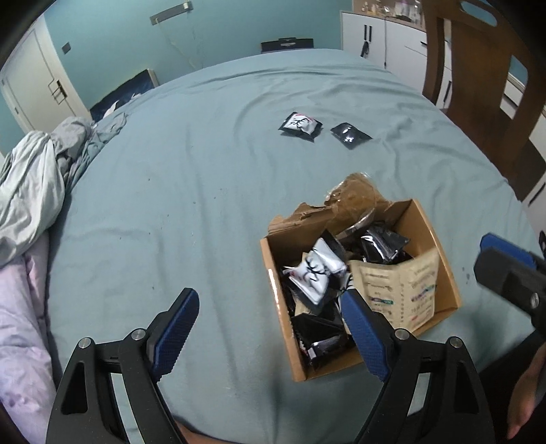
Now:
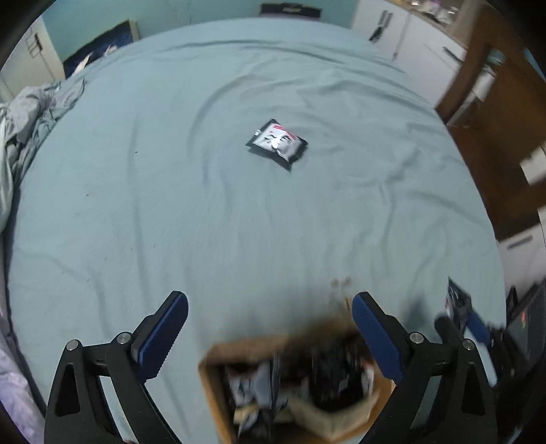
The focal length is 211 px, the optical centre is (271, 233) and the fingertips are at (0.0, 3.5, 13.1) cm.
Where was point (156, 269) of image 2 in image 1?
[216, 213]
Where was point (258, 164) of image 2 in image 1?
[290, 141]
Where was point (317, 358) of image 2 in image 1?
[362, 234]
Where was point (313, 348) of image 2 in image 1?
[356, 227]
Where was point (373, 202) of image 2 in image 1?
[381, 153]
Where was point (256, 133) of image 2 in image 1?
[284, 121]
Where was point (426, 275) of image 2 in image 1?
[442, 200]
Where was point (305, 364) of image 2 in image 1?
[353, 243]
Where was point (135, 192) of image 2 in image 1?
[195, 168]
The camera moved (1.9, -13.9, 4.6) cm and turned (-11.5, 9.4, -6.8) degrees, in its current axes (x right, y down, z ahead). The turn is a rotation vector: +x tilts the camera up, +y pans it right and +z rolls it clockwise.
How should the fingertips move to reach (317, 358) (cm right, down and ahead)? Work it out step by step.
Same point in image 1: (362, 234)
Lens distortion: too large to triangulate
Estimated depth ≈ 15.9 cm
Right of the camera ≈ 4.1 cm
Down from the camera ≈ 10.9 cm
Offset = (right, down, depth) - fingertips = (4.1, 10.9, 15.9) - (0.0, 3.5, 13.1) = (4.1, 7.4, 2.8) cm
Between the fingers? no
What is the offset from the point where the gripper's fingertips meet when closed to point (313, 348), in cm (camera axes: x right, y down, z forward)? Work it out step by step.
Same point in image 1: (356, 227)
Lens distortion: too large to triangulate
Estimated depth ≈ 15.5 cm
Right of the camera ≈ 3.5 cm
Down from the camera ≈ 9.6 cm
Offset = (right, down, depth) - fingertips = (3.5, 9.6, 15.5) - (0.0, 3.5, 13.1) = (3.5, 6.1, 2.4) cm
Between the fingers? no
